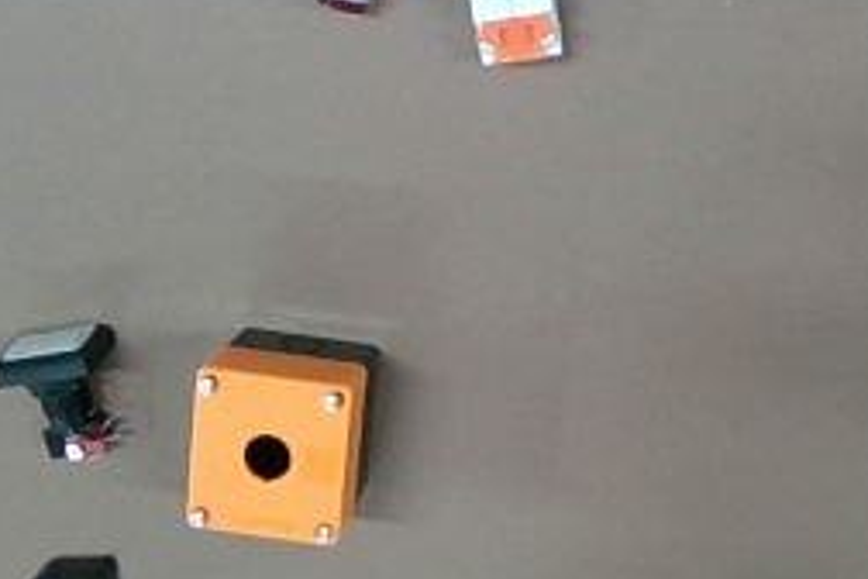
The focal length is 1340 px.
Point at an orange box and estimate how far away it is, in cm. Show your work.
Pixel: (280, 401)
Edges: (266, 534), (291, 336)
Size in the image = √((291 − 266)² + (534 − 336)²) = 200 px
Real size ≈ 9.2 cm
Distance from the camera = focal length × real size ÷ size in the image = 1340 × 9.2 ÷ 200 = 61.6 cm
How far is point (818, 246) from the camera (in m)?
0.640
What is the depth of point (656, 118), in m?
0.635
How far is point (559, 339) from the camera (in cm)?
65.3
